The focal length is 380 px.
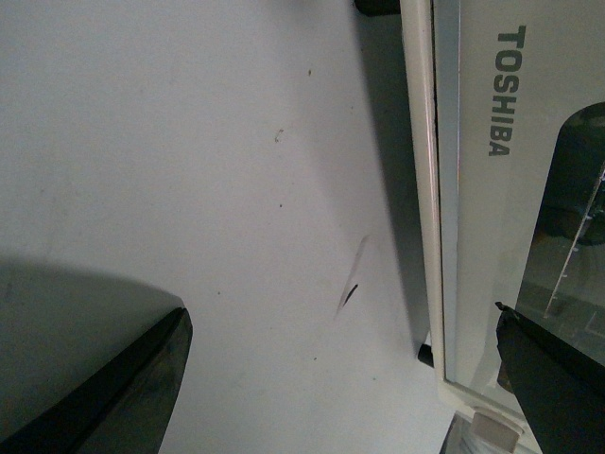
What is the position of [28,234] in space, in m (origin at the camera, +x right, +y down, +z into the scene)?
(-0.050, 0.000, 0.068)

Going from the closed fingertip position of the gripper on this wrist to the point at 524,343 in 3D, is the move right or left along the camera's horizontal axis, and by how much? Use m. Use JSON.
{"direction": "right", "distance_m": 0.043}

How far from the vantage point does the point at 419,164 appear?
131 mm

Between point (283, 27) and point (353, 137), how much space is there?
0.172ft

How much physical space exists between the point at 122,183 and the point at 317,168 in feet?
0.220

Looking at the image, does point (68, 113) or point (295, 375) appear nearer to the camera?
point (68, 113)

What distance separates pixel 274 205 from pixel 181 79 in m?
0.047

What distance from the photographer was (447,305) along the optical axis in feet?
0.638

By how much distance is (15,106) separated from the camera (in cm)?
6.1

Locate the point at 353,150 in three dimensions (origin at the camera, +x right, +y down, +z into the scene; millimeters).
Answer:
(19, -31, 144)

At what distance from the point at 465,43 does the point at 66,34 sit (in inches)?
3.65

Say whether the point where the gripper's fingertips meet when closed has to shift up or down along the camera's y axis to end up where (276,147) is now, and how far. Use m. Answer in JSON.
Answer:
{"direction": "up", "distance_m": 0.046}

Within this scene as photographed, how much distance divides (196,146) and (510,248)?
0.399 feet

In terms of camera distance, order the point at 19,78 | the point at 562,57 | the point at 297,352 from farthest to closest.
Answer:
the point at 297,352, the point at 562,57, the point at 19,78

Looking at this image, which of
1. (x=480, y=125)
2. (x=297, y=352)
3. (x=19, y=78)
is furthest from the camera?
(x=297, y=352)

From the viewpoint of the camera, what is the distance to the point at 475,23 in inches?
3.76

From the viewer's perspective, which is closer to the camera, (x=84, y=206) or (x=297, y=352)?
(x=84, y=206)

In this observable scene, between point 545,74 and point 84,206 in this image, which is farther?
point 545,74

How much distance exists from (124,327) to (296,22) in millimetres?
90

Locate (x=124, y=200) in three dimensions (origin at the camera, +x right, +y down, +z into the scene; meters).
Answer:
(-0.037, -0.007, 0.079)

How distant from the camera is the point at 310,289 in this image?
149 millimetres

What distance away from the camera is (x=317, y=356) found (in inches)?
6.68

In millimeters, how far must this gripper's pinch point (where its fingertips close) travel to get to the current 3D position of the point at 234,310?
33

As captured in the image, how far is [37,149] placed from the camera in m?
0.065

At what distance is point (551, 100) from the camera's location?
100 millimetres

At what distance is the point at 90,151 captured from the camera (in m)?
0.071

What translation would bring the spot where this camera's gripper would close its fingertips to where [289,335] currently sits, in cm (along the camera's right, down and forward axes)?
(-1.4, 1.8, 4.4)
